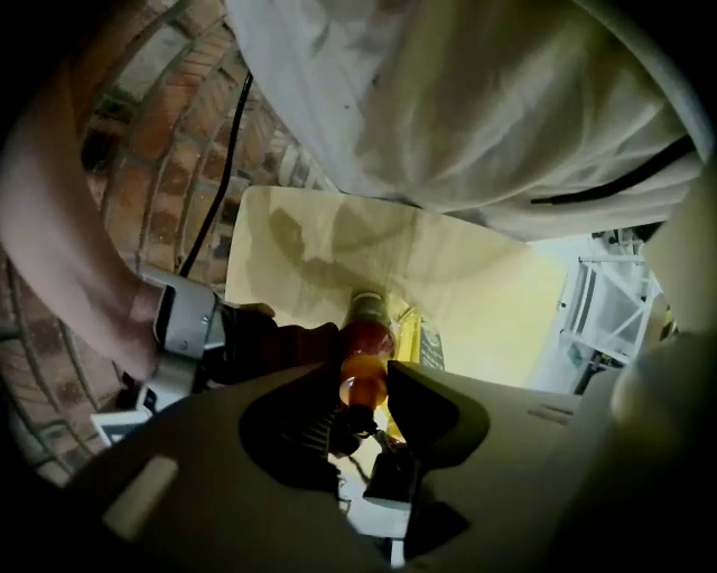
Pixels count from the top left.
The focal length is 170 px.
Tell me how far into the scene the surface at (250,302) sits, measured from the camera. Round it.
0.29 m.
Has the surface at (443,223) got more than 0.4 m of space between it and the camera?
No.
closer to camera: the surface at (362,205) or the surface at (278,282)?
The surface at (362,205).
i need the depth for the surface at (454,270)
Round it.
0.21 m.
